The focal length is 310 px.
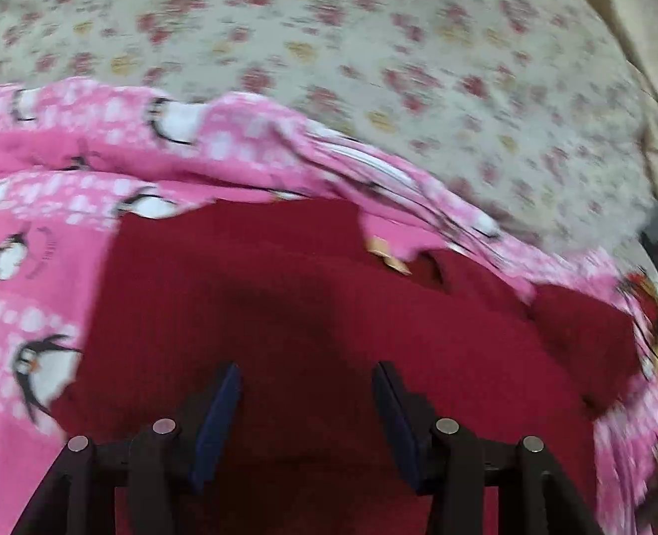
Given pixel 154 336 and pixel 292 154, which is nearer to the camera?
pixel 154 336

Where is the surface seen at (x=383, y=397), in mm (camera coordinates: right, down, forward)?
(20, 47, 103)

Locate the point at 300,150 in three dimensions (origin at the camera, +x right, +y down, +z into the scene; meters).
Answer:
(-0.022, -0.096, 0.237)

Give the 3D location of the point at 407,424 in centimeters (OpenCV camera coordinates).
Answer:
(2.4, 4.6, 8.1)

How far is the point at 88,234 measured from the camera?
0.164 meters

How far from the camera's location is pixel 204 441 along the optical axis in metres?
0.072

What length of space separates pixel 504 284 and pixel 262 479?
271 millimetres

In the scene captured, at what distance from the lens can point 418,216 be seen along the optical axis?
0.915ft

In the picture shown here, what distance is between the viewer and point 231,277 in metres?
0.155

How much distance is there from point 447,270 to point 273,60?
0.797 feet

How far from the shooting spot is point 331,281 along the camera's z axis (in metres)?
0.172

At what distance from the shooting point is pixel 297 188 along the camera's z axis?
0.252 meters

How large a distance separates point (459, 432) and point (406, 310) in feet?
0.356

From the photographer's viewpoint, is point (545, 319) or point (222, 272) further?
point (545, 319)

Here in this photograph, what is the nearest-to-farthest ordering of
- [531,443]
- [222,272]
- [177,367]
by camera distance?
[531,443], [177,367], [222,272]

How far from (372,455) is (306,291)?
0.293 feet

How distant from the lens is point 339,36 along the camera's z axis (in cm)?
24.2

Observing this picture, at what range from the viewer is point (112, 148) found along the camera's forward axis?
0.195m

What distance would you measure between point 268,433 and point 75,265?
0.508 feet

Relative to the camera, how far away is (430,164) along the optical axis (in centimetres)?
27.4

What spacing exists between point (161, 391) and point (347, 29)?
336 mm

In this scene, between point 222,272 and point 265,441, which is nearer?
point 265,441

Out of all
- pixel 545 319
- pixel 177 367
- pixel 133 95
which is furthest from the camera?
pixel 545 319
